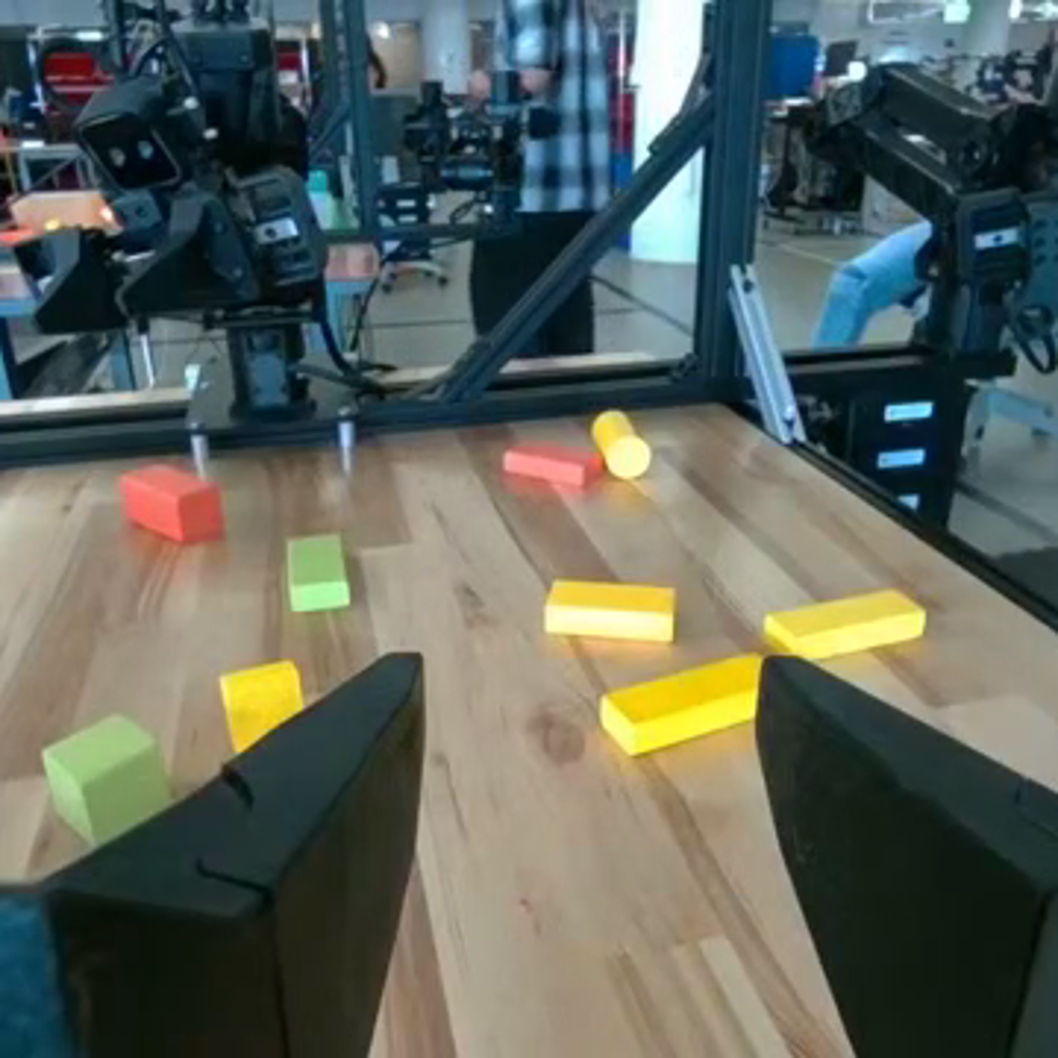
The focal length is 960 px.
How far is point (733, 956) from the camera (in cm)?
29.0
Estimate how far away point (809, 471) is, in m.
0.657
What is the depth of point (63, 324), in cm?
53.3
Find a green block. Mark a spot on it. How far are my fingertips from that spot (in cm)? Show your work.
Where the fingertips would meet: pixel (609, 704), depth ≈ 11.0 cm
Green block: pixel (107, 774), depth ≈ 33.2 cm
Ahead = object depth − fingertip depth = 33.2 − 11.0 = 22.2 cm
Right of the fingertips ≈ -15.5 cm
Down from the fingertips ≈ 6.4 cm
Total distance = √(ahead² + right² + down²) = √(22.2² + (-15.5)² + 6.4²) = 27.8 cm
